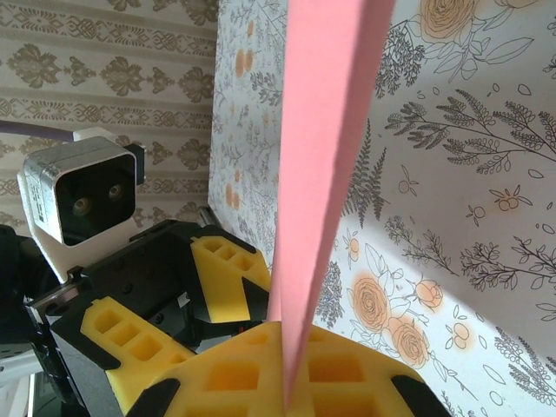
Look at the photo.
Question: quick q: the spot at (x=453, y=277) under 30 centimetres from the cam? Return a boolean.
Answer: True

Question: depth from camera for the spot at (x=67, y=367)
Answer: Approximately 15.7 centimetres.

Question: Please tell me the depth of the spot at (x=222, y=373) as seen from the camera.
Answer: 7.0 centimetres.

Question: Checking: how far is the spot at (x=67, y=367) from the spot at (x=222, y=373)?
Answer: ~13.0 centimetres

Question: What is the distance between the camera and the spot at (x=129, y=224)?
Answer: That's 19.9 centimetres.

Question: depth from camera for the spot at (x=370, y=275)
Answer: Close to 24.5 centimetres.

